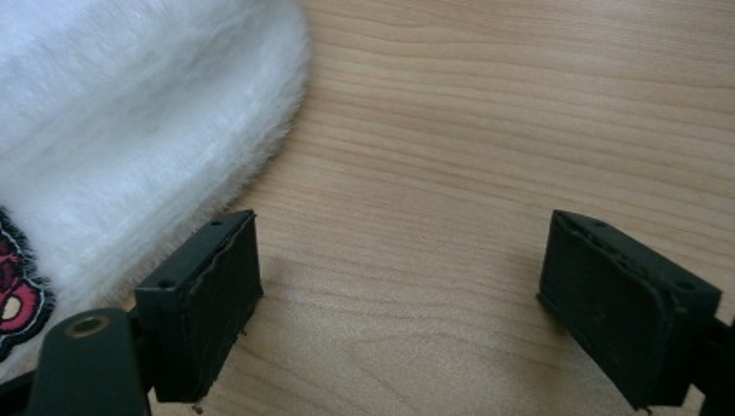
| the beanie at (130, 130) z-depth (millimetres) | 102 |
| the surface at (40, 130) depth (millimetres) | 95 |
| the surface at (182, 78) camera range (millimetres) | 105 |
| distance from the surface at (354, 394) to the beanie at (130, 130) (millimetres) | 91 |
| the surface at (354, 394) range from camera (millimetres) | 91 |
